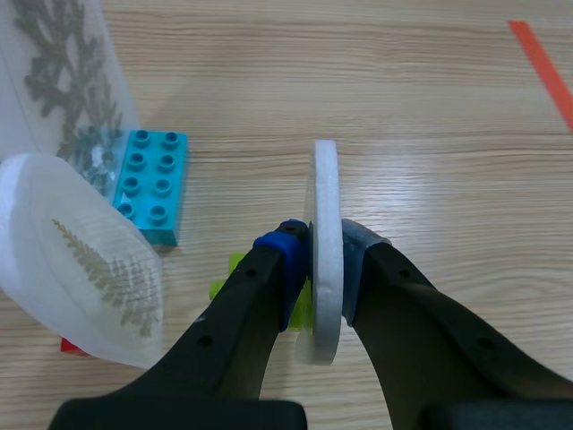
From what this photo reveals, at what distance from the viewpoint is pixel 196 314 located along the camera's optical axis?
0.588ft

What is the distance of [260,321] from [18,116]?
0.099 m

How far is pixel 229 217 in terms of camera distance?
8.10 inches

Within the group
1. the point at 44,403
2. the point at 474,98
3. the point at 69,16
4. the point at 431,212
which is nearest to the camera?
the point at 69,16

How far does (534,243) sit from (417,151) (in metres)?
0.092

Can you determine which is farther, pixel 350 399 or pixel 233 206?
pixel 233 206

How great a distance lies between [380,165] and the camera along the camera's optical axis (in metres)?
0.232

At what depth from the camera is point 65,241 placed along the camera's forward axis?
0.098 meters

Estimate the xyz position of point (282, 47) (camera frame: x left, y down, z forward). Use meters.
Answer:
(0.006, -0.137, 0.276)

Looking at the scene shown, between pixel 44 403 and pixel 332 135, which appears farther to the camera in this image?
pixel 332 135

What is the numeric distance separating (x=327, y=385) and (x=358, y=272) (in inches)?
2.86

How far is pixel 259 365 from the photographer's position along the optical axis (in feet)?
0.356

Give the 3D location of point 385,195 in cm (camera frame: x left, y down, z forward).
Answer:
(-6.0, -1.7, 22.2)

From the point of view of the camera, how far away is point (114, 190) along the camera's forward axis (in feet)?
0.584

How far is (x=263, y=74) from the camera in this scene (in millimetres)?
260

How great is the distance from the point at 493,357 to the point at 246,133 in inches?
7.72

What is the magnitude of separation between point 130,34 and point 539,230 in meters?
0.321

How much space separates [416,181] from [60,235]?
200 mm

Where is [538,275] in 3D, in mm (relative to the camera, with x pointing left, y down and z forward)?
(-147, 32, 206)

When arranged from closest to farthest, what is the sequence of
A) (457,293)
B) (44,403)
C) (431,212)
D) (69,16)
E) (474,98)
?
(69,16) → (44,403) → (457,293) → (431,212) → (474,98)

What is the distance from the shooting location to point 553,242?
0.712 ft

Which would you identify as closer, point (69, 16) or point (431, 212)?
point (69, 16)

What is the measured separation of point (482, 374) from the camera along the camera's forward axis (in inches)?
2.81
